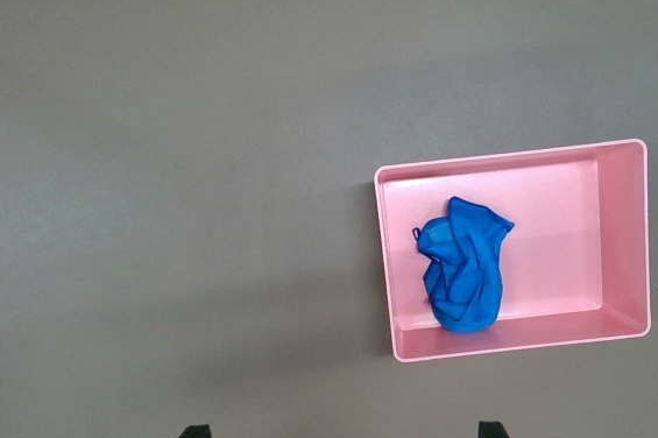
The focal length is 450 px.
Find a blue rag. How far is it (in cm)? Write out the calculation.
Pixel: (461, 242)
Edges: (446, 329), (468, 201)
Span in the image = √((468 − 446)² + (329 − 201)²) = 130 px
Real span ≈ 18.0 cm
Distance = focal length × real span ÷ span in the image = 450 × 18.0 ÷ 130 = 62.3 cm
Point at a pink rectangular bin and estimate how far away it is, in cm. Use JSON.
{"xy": [575, 262], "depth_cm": 64.5}
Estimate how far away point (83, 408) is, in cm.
68.5
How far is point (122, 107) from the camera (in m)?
0.612
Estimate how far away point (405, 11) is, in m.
0.589
